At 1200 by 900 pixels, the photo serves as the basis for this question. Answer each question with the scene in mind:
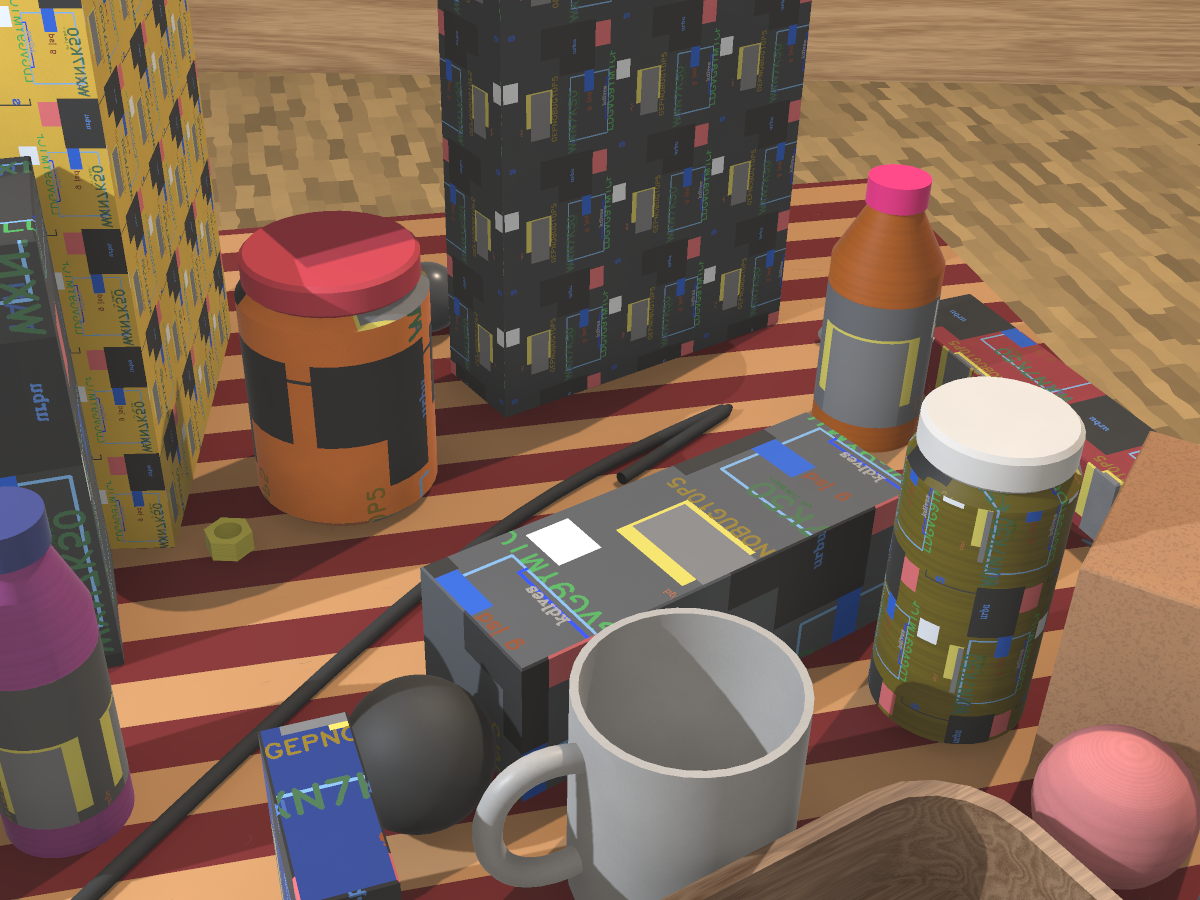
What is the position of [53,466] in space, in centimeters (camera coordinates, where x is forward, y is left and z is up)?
(54.8, 20.3, -0.6)

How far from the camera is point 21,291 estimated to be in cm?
50.7

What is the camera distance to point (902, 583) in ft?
1.816

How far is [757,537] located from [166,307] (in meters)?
0.290

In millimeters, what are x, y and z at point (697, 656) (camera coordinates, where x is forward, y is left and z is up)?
(522, -35, -73)

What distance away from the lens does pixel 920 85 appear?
11.108ft

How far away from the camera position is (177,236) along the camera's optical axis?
695 millimetres

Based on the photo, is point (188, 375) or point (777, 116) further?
point (777, 116)

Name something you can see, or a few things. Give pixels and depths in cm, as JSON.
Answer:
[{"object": "jar", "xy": [975, 557], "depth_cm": 52.4}]

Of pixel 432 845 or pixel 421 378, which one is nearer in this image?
pixel 432 845

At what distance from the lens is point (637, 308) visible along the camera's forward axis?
2.588ft

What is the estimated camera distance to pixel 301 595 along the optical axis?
0.648 m

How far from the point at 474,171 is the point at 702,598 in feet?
0.876

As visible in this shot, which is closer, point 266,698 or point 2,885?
point 2,885

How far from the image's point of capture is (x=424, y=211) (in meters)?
2.758

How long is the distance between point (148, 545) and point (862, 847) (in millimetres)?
354

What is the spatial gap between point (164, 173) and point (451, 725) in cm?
30.9

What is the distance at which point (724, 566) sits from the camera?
22.23 inches
